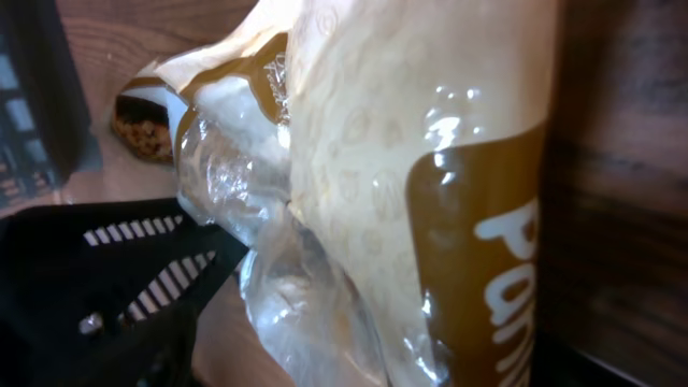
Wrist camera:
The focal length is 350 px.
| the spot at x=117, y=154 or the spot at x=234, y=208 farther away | the spot at x=117, y=154 |
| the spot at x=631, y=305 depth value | 3.1 in |
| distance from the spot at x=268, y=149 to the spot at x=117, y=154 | 11.2 in |
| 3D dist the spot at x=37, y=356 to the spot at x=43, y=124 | 11.9 in |
